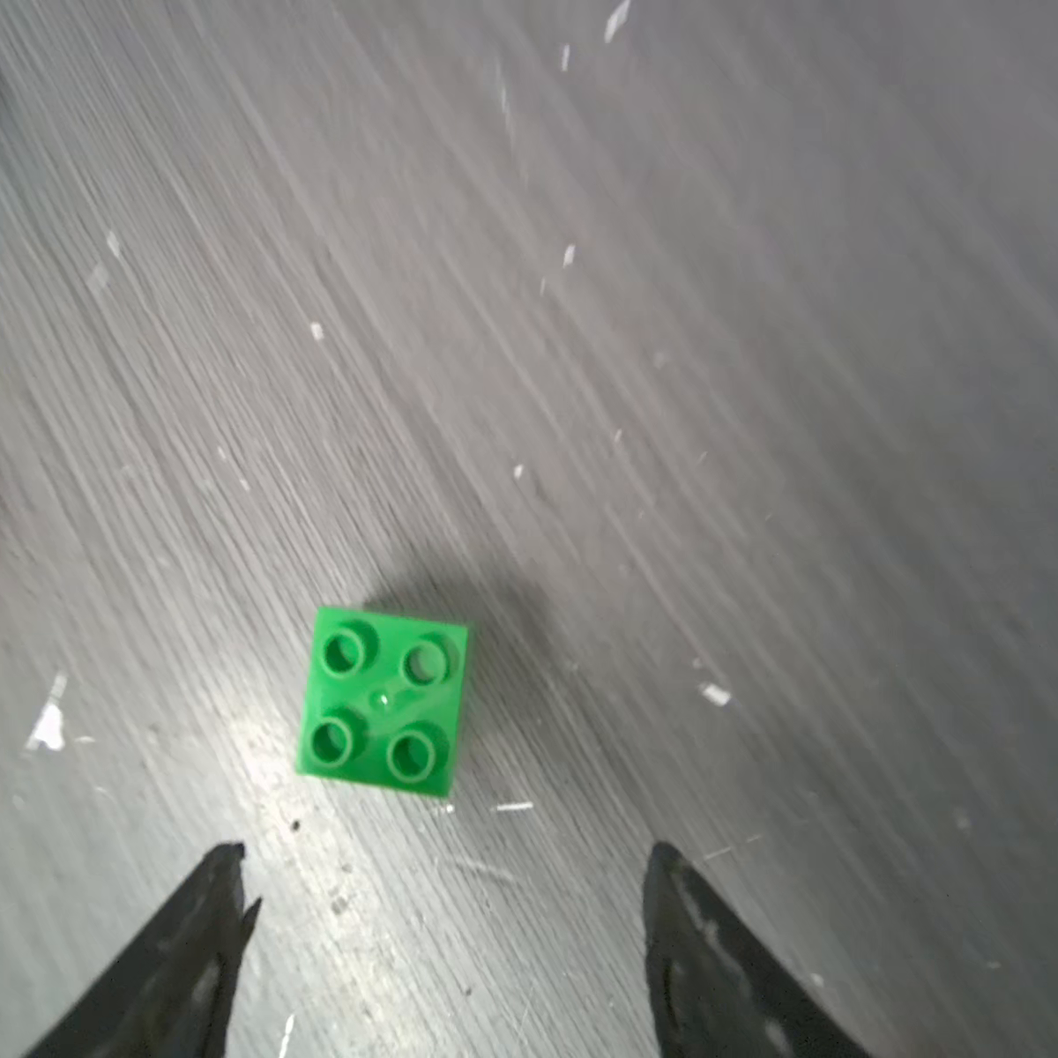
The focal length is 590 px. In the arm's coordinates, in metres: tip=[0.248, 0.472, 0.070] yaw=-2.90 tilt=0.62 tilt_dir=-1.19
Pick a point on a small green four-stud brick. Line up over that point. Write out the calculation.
Small green four-stud brick: pixel (383, 702)
Going straight down, the gripper lands at: (478, 783)
Offset right in the image ≈ -0.016 m
Offset up in the image ≈ 0.023 m
Image right, in the arm's axes = (cos(yaw), sin(yaw)) = (cos(-2.90), sin(-2.90)) = (-0.971, -0.239)
Image up, in the arm's axes = (-sin(yaw), cos(yaw)) = (0.239, -0.971)
Move = offset right × image right + offset up × image up = -0.016 × (-0.971, -0.239) + 0.023 × (0.239, -0.971) = (0.021, -0.019) m
Goal = tip + move = (0.248, 0.472) + (0.021, -0.019) = (0.269, 0.453) m
Distance to move = √(0.021² + (-0.019)²) = 0.028 m
Lined up already (within 0.02 m)? 0.028 ≥ 0.02, so no
